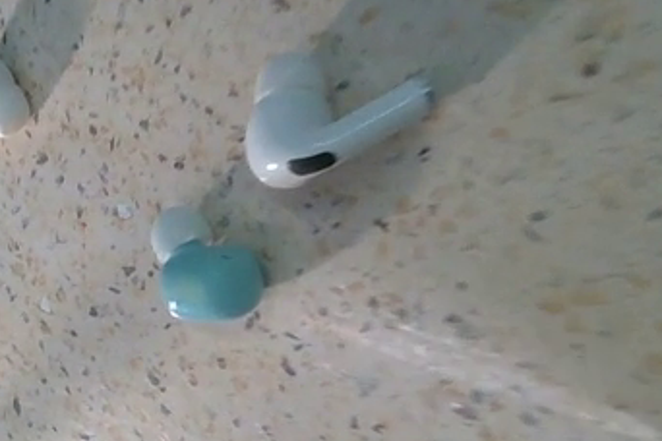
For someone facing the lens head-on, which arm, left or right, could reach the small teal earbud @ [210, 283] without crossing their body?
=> right
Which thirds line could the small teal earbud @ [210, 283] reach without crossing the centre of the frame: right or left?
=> left
